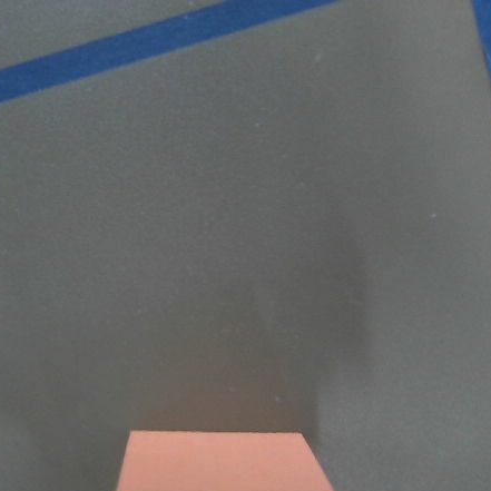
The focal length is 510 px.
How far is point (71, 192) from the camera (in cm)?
17.6
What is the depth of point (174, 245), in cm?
17.8
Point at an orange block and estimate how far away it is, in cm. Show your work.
Pixel: (187, 483)
Opposite edges: (119, 482), (329, 482)
Size in pixels = 329 − 119 = 210 px
Real size ≈ 6.1 cm
Depth = focal length × real size / size in pixels = 510 × 6.1 / 210 = 14.8 cm
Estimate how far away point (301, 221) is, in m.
0.177
